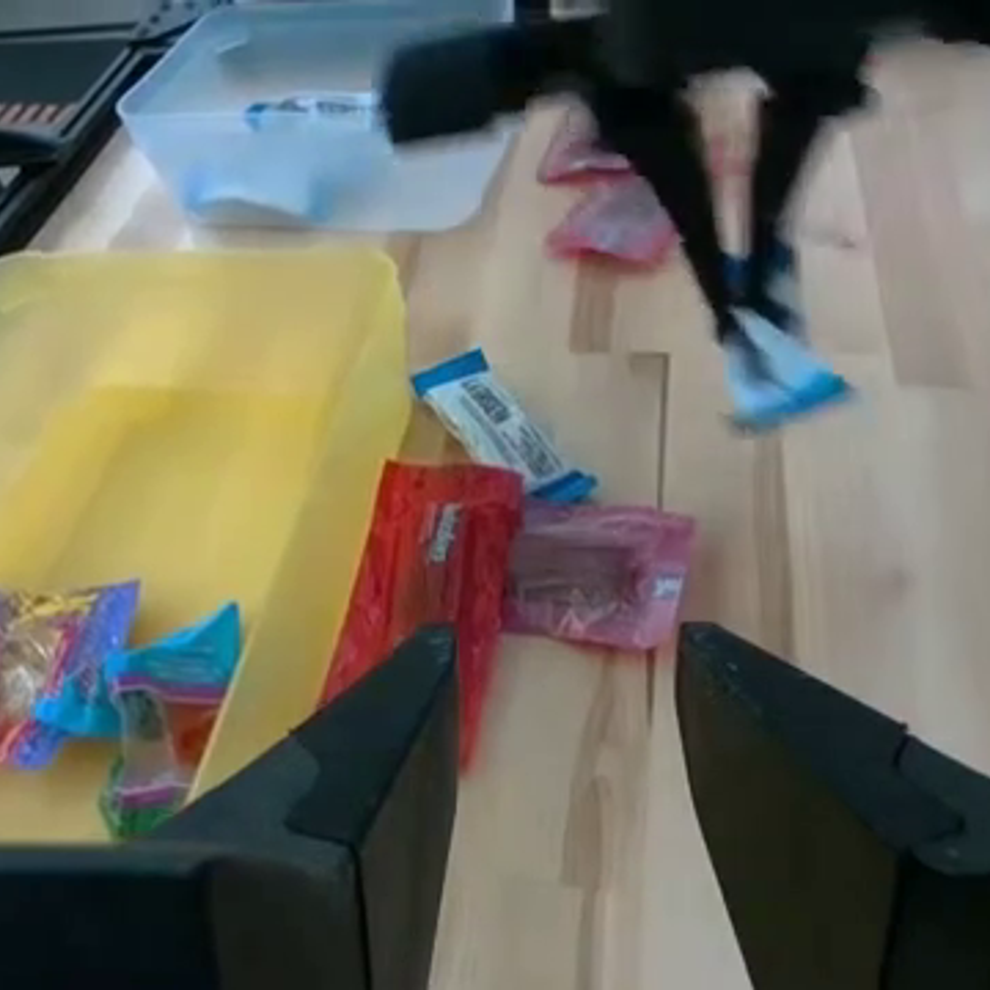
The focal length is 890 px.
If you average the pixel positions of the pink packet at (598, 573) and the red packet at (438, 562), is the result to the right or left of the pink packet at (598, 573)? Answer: left
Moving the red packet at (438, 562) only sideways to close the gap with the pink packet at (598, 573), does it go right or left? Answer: right
